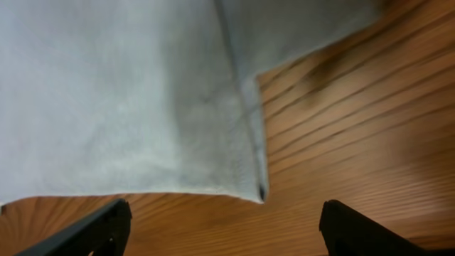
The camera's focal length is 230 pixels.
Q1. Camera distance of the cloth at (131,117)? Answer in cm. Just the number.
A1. 14.2

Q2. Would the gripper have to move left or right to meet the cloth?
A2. left

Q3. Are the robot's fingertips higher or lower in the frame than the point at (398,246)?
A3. higher

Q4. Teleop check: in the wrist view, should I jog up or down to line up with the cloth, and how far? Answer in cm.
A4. up 1.7

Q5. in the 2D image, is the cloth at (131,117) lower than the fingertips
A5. no

